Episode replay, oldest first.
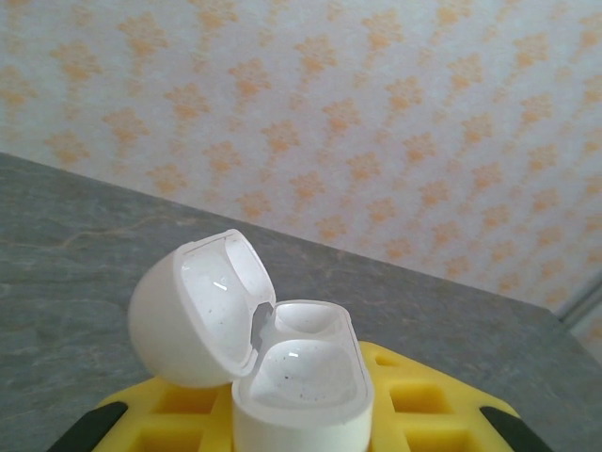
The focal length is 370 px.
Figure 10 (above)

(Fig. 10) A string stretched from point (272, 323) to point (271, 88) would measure 0.487 m.
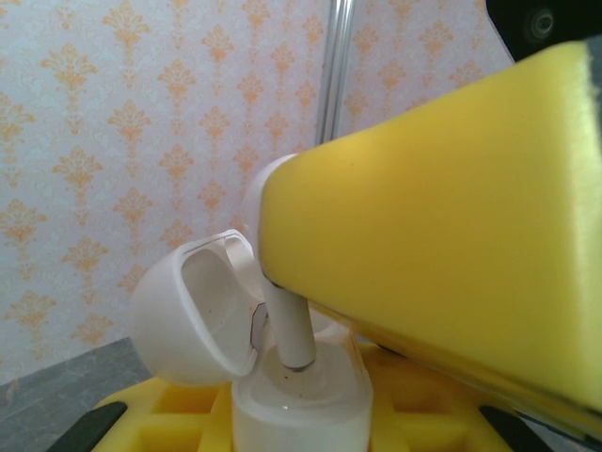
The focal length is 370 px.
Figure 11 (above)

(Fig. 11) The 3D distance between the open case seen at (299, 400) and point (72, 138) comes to 0.523 m.
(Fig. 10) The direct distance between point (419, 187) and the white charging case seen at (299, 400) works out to 0.618 m.
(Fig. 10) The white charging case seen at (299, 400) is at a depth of 0.061 m.
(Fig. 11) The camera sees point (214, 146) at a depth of 0.630 m.
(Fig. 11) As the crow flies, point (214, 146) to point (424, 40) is 0.413 m.
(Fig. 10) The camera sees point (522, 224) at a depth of 0.703 m.
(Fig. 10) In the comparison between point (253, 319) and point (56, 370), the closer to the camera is point (253, 319).
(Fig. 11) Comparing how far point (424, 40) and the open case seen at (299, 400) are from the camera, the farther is point (424, 40).
